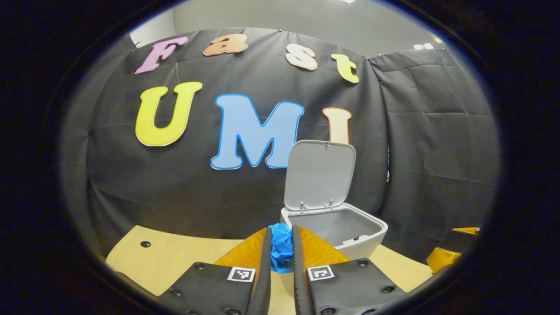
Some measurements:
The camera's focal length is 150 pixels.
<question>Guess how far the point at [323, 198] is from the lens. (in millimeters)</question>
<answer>approx. 445 mm</answer>
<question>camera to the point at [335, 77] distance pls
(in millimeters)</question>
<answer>approx. 797 mm</answer>
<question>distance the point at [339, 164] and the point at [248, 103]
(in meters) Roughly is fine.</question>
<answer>approx. 0.47 m</answer>
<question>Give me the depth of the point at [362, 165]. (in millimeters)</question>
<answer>approx. 847 mm</answer>
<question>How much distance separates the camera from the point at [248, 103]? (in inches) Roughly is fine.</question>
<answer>approx. 23 in</answer>
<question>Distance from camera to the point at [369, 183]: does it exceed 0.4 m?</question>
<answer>yep</answer>
